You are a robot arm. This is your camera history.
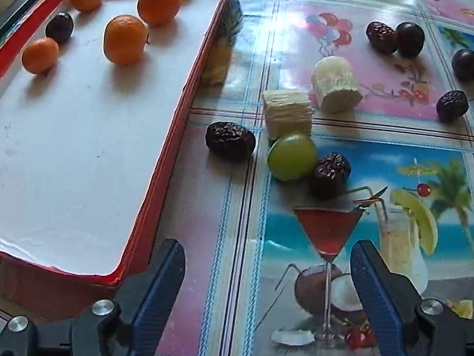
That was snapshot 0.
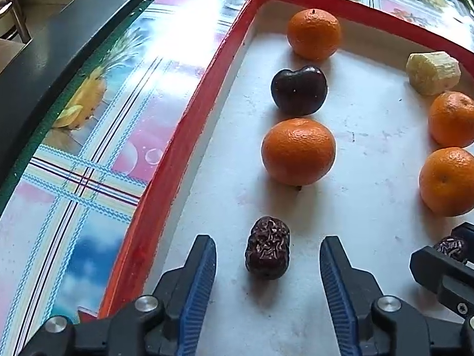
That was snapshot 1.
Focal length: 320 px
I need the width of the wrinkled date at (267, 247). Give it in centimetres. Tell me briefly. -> Around 1.7 cm across.
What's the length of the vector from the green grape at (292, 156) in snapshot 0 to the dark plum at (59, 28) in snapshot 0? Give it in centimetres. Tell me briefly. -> Best guess: 23.8 cm.
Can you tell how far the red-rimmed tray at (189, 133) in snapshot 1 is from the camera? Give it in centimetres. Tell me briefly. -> Estimated at 13.8 cm.
